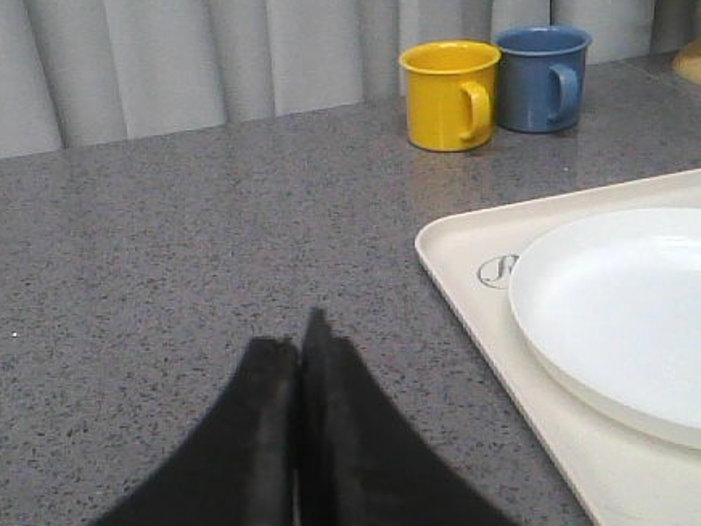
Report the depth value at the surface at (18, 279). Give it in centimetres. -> It's 50.2 cm away.
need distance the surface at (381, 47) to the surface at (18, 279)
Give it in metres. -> Around 0.397 m.
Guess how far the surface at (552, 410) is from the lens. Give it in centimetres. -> Maybe 36.7 cm.
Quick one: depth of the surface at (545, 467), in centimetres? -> 34.3 cm.
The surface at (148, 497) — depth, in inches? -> Roughly 2.9 in.
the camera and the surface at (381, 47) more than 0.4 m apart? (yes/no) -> yes
